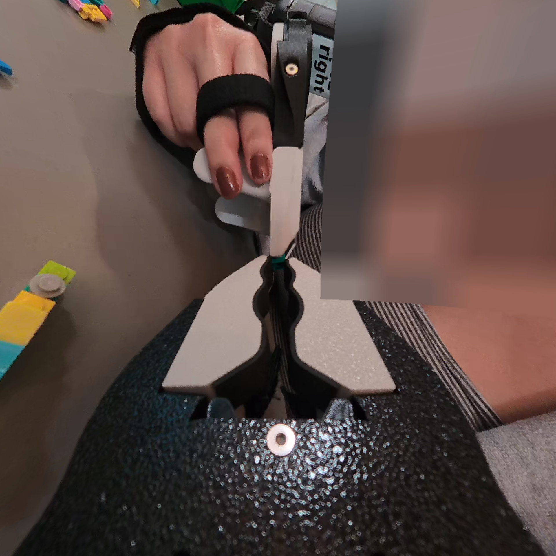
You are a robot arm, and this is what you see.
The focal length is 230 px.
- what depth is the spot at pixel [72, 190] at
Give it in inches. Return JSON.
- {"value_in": 4.2}
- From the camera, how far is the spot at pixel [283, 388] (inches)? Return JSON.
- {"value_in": 7.0}
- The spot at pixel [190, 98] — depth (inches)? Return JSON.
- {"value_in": 5.2}
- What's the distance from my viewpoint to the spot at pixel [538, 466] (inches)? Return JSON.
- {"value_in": 4.7}
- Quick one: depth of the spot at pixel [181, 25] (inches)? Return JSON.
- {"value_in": 5.1}
